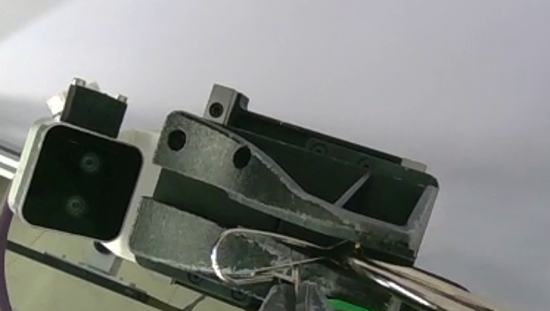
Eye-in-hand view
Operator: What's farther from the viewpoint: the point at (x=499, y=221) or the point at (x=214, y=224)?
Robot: point at (x=499, y=221)
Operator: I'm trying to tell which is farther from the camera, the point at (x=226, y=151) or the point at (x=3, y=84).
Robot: point at (x=3, y=84)
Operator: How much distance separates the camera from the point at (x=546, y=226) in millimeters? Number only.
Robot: 695
